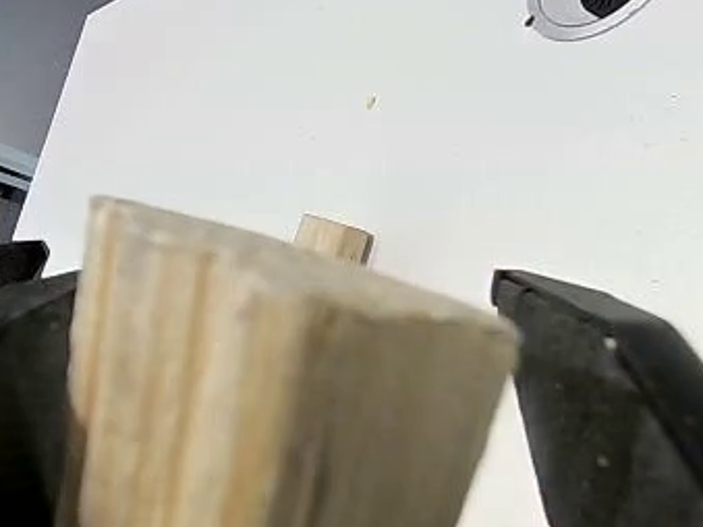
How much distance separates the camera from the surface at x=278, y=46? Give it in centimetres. 40.9
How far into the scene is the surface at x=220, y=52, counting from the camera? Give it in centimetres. 46.0
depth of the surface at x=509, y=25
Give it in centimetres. 28.3
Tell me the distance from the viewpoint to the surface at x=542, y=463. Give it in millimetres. 78
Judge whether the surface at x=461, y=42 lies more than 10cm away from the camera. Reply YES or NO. YES
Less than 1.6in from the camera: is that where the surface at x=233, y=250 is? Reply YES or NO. NO
